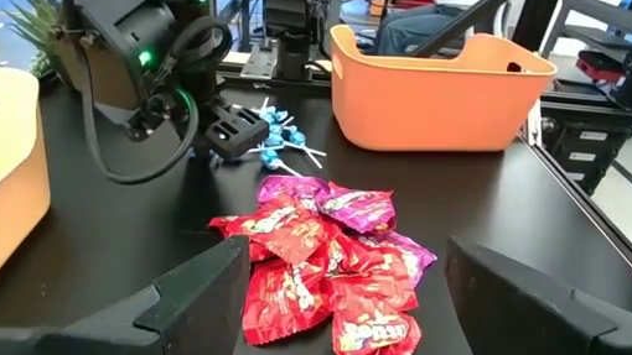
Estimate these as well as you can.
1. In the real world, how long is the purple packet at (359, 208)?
approximately 0.072 meters
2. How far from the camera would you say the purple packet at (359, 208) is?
approximately 0.369 meters
